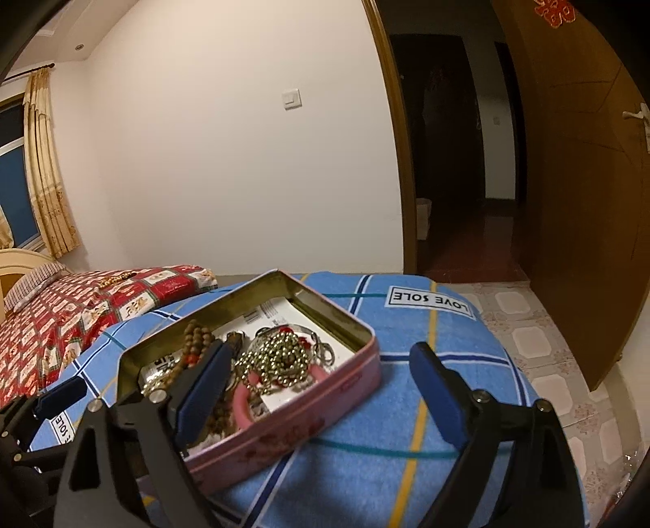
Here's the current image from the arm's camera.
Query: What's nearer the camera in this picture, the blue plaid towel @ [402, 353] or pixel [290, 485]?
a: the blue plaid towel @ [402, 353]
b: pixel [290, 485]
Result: b
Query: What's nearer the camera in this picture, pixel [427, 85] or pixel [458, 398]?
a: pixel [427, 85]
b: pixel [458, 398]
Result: b
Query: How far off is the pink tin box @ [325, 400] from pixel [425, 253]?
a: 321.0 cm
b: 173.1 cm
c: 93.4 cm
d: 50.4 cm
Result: b
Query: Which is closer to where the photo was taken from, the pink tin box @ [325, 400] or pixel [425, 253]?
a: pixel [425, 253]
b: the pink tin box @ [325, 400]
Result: b
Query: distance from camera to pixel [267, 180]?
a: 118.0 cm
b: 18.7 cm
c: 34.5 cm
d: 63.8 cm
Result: a
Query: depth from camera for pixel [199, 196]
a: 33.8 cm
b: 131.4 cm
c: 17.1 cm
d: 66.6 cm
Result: b
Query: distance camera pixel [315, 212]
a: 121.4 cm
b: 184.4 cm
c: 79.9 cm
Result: a
